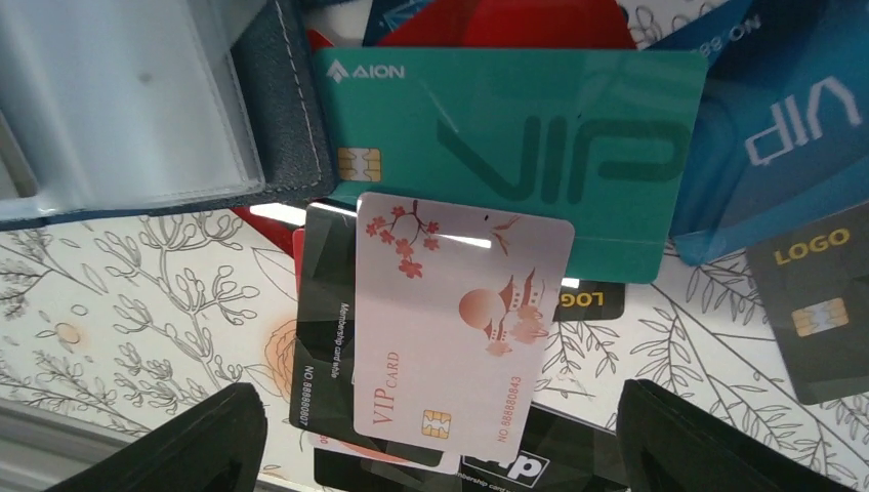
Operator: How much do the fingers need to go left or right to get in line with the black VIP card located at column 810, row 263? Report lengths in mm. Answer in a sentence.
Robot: Centering the tool tip on the black VIP card located at column 810, row 263 calls for a sideways translation of 88 mm right.
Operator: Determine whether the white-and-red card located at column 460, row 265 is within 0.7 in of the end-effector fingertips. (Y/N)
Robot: N.
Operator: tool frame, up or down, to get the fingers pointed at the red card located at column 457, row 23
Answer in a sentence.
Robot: In the gripper's frame, the vertical direction toward the red card located at column 457, row 23 is up.
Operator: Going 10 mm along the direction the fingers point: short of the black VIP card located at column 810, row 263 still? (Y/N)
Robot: Y.
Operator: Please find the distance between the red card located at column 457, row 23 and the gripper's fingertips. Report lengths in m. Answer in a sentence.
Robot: The straight-line distance between the gripper tips and the red card located at column 457, row 23 is 0.084 m.
